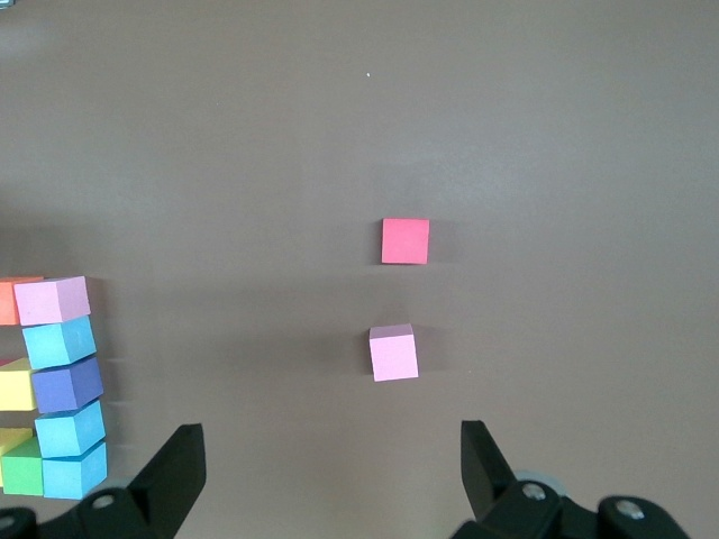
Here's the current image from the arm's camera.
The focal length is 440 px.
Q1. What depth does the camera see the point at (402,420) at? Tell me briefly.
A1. About 0.662 metres.

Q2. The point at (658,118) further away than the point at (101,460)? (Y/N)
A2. N

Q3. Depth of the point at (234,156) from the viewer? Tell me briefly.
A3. Maybe 0.630 metres.

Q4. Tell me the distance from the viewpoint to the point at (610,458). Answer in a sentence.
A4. I'd estimate 0.648 metres.

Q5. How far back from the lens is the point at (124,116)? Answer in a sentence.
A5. The point at (124,116) sits about 0.633 metres away.

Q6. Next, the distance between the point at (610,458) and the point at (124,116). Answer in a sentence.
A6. It's about 0.885 metres.

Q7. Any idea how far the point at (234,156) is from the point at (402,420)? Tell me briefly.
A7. ~0.467 metres

